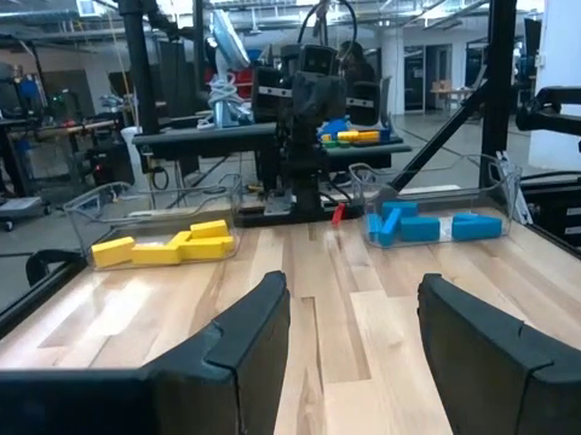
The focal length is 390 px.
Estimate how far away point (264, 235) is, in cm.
70.8
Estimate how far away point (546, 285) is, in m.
0.469
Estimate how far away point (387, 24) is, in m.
4.149
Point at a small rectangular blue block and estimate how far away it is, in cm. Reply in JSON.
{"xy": [476, 228], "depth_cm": 61.3}
